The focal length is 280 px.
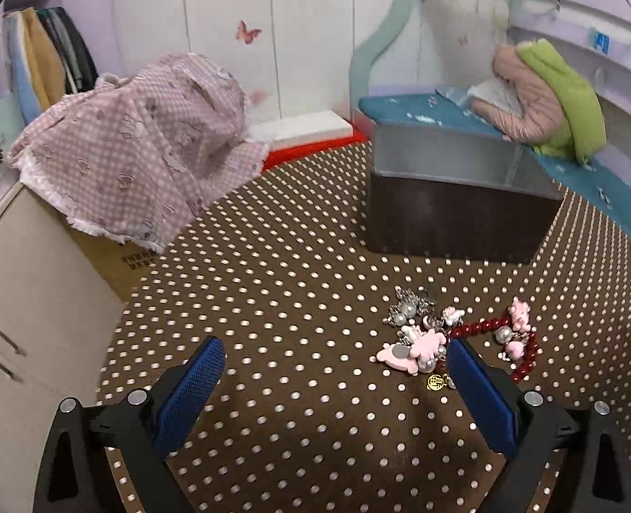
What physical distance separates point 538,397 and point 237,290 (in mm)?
187

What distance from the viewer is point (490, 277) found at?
18.1 cm

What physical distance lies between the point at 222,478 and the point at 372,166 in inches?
7.99

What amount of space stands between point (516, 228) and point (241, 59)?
4.508 ft

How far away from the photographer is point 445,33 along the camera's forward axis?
3.631ft

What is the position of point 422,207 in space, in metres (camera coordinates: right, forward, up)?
(0.069, 0.171, 0.032)

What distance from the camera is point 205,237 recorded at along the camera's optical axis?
0.240 meters

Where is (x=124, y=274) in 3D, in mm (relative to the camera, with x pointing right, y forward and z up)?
(-689, 845, -63)

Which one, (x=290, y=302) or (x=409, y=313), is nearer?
(x=409, y=313)

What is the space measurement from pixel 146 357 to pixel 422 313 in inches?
7.46

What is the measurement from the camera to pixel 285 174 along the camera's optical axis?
0.300 m

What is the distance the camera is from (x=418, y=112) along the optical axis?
1.160m

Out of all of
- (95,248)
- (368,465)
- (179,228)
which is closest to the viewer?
(368,465)

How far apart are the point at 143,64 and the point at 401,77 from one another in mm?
1338

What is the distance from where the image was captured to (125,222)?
2.194 ft

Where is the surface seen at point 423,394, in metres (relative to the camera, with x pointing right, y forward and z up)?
(0.058, 0.133, -0.076)

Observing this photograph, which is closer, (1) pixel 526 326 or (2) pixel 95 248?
(1) pixel 526 326

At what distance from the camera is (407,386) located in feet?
0.452

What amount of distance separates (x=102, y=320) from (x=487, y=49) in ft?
8.023

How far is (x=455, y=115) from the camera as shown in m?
1.154

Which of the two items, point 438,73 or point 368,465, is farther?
point 438,73

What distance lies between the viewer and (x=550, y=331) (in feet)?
0.463

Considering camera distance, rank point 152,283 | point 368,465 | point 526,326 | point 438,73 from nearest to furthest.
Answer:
point 368,465, point 526,326, point 152,283, point 438,73
